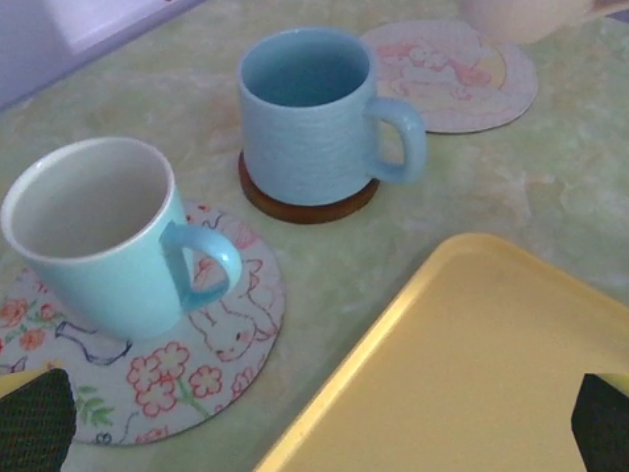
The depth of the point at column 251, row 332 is 32.1cm.
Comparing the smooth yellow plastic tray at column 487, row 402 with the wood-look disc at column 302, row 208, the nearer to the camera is the smooth yellow plastic tray.
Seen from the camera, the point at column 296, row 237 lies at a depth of 36.7cm.
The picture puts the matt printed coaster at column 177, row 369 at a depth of 30.8cm.
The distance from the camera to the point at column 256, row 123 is 32.6cm.
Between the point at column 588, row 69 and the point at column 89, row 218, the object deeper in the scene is the point at column 588, row 69.
